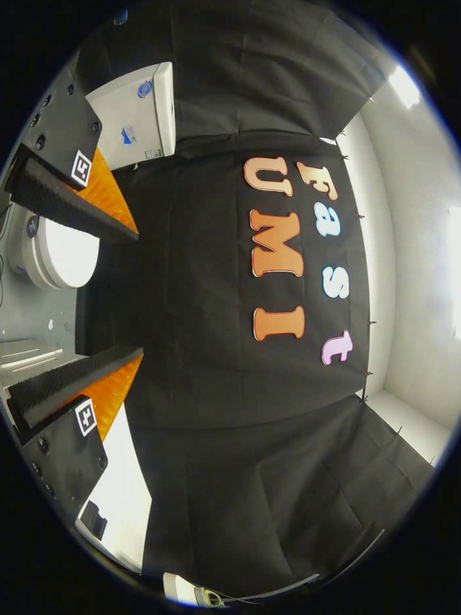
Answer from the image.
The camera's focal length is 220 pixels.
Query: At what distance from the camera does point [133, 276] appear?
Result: Point [133, 276] appears at a camera distance of 1130 millimetres.
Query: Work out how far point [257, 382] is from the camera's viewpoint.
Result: From where the picture was taken, point [257, 382] is about 1149 millimetres away.
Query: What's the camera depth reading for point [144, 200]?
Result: The camera depth at point [144, 200] is 1177 millimetres.
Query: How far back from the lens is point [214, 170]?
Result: The picture puts point [214, 170] at a depth of 1248 millimetres.
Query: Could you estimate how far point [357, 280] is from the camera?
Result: The distance from the camera to point [357, 280] is 1352 millimetres.
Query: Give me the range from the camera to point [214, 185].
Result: The camera sees point [214, 185] at a depth of 1232 millimetres.
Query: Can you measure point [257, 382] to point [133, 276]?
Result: Point [257, 382] and point [133, 276] sit about 1016 millimetres from each other.
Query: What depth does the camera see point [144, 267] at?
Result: From the lens, point [144, 267] is about 1141 millimetres away.
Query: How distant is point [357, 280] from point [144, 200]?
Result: The real-world distance between point [144, 200] and point [357, 280] is approximately 1815 millimetres.
